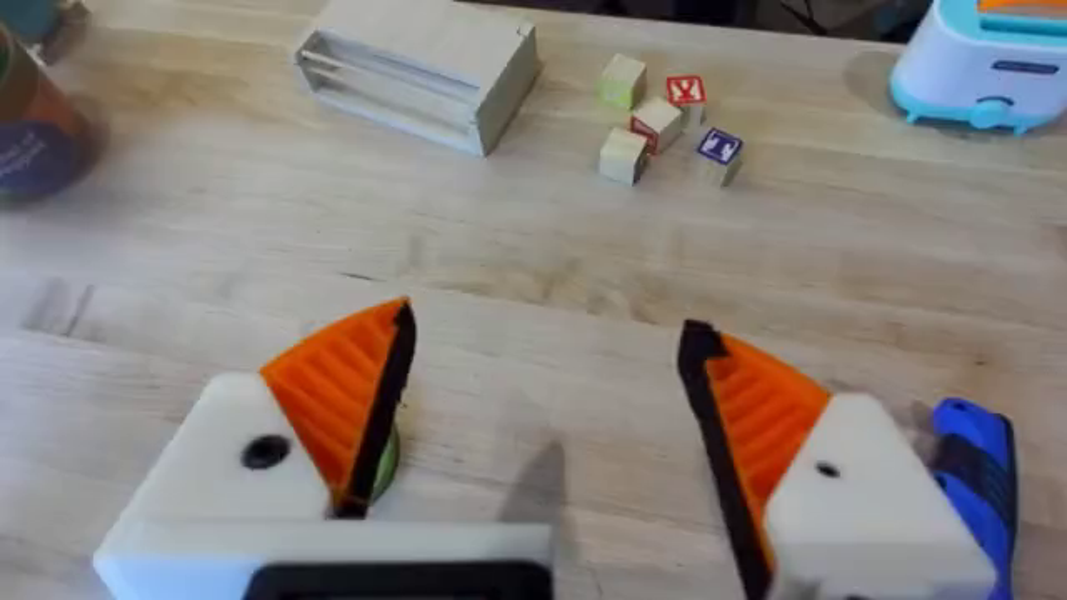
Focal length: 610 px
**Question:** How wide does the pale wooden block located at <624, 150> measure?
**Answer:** 3.7 cm.

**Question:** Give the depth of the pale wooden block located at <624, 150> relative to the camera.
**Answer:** 48.2 cm.

